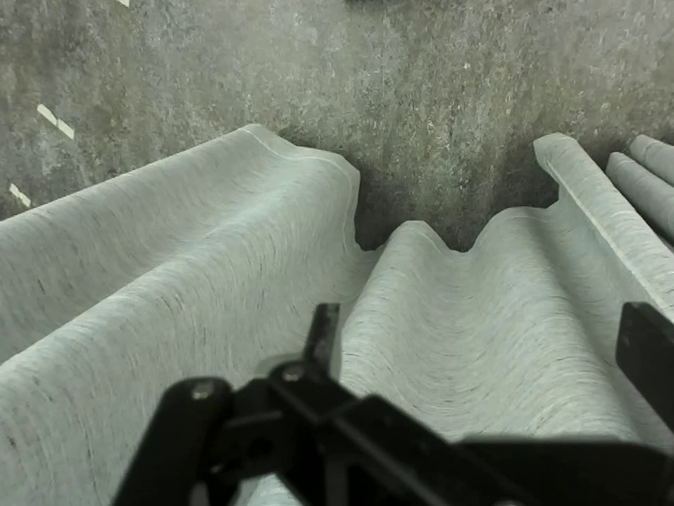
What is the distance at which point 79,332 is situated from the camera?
0.448m

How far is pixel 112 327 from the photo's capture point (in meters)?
0.468

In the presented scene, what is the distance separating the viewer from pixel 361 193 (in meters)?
1.414

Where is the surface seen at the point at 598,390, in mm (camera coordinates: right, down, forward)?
(249, 131, 473)

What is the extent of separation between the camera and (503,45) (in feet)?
4.003

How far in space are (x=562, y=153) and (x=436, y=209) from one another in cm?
41.5

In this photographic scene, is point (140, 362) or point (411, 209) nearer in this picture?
point (140, 362)

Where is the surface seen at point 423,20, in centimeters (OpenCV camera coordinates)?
(21.3, -56.9, 125.1)

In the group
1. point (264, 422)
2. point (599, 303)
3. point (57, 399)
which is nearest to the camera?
point (264, 422)

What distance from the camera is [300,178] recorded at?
1.039 m

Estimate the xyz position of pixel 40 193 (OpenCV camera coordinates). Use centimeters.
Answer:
(-94.8, -19.1, 174.2)

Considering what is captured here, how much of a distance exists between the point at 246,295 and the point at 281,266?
0.391ft

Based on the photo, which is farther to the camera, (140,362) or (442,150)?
(442,150)

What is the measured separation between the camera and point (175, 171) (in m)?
0.870

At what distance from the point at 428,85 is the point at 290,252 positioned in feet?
2.296

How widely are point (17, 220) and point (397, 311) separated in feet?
1.547

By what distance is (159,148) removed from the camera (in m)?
1.565

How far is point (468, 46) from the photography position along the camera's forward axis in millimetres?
1241

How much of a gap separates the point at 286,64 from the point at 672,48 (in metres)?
0.940

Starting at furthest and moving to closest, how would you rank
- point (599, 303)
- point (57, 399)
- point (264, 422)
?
1. point (599, 303)
2. point (57, 399)
3. point (264, 422)

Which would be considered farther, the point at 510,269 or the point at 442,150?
the point at 442,150

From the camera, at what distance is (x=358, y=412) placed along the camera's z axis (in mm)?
95

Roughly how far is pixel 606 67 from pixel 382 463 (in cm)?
135.3
